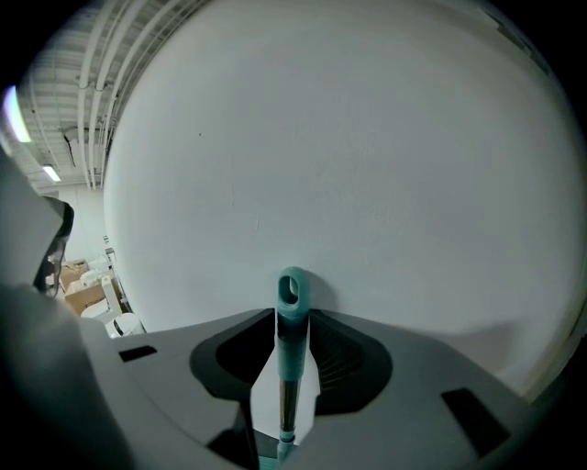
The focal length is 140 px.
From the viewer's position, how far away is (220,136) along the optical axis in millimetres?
108

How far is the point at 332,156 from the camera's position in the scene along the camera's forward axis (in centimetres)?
8.1

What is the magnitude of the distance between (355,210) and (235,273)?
4.38 inches

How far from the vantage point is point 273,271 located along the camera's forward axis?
0.350ft

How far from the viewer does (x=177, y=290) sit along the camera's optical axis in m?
0.15

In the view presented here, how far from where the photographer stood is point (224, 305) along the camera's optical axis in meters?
0.13

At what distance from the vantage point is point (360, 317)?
0.296ft

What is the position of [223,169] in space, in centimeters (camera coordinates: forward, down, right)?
(11.1, -6.2, -6.4)

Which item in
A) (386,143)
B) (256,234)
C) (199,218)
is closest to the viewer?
(386,143)

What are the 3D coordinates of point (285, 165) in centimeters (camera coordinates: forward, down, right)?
(9.2, -5.1, -0.5)

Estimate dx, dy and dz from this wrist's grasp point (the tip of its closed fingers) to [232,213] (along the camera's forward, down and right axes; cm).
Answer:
(0.7, -7.3, -4.5)

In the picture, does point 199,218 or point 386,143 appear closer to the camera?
point 386,143

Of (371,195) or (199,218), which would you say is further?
(199,218)

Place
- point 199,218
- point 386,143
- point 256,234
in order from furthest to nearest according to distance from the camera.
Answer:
point 199,218
point 256,234
point 386,143

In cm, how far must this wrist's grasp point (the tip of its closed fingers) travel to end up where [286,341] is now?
3.5

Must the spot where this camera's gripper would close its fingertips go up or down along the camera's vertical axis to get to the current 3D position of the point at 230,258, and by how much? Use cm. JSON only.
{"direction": "up", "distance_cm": 3.4}

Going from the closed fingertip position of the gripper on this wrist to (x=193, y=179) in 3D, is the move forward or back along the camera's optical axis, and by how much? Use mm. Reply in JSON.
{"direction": "forward", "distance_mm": 21}

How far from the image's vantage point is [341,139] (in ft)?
0.25

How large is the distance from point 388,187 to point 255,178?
0.09 m

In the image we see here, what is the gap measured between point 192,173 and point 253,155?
0.285 feet

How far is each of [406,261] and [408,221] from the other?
0.99 inches

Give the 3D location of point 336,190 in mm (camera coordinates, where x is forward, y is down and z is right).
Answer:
(83, -29, 27)

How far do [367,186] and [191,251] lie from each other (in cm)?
17.9

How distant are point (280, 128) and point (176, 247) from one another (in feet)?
0.58

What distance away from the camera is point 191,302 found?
0.15 meters

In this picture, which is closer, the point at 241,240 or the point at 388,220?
the point at 388,220

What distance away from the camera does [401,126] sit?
61 mm
